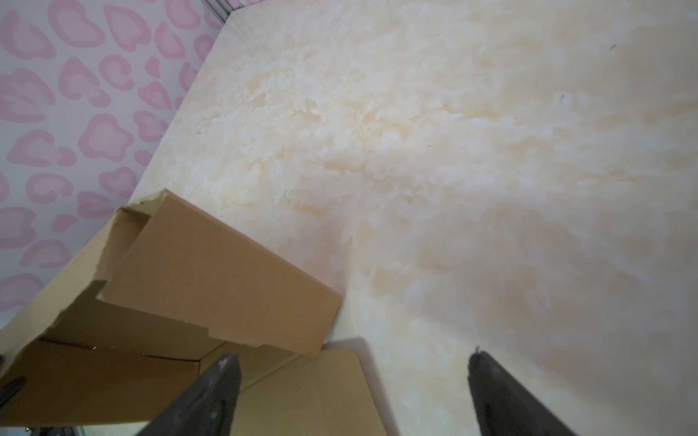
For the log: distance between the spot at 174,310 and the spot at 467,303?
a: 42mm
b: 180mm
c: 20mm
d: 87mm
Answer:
b
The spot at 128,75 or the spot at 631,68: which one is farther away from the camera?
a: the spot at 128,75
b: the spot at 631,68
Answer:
a
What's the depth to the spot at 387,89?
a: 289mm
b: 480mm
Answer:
a
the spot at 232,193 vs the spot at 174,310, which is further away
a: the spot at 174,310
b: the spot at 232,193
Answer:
b
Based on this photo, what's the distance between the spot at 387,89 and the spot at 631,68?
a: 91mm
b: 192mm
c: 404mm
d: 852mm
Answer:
b
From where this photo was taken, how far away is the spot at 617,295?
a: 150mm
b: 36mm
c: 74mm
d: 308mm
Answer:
a
